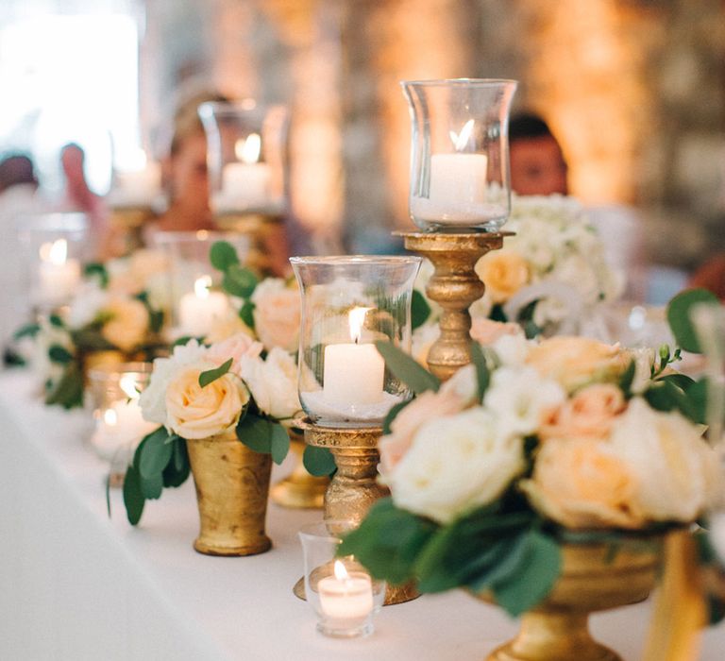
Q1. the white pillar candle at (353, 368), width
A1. 0.05 m

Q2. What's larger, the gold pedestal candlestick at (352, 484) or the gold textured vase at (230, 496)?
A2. The gold pedestal candlestick

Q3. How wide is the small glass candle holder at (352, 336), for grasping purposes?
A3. 0.09 m

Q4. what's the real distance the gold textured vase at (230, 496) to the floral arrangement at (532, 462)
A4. 0.45 m

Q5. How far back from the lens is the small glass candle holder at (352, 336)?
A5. 1.36 m

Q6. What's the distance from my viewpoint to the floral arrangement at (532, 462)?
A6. 1.12 m

